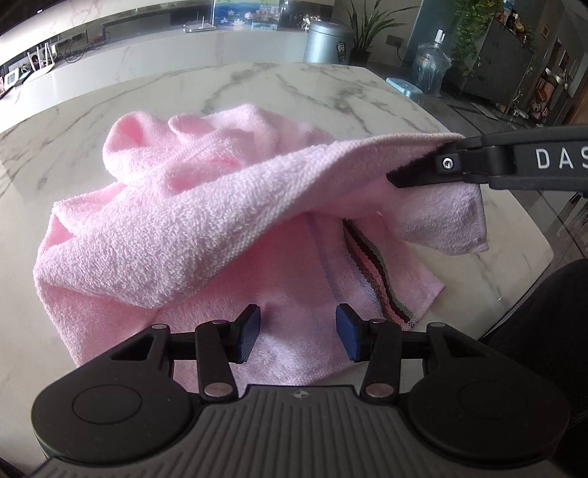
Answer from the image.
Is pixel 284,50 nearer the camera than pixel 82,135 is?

No

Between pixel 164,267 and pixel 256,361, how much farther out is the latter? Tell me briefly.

50 millimeters farther.

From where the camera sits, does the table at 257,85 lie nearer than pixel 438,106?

Yes

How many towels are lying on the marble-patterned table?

There is one towel on the table.

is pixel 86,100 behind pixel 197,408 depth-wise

Yes

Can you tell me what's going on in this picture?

A black gripper reaches over a rumpled pink towel on a marble-patterned table while another black gripper arm at the right holds up part of the cloth, with plants and a clear bottle in the background.

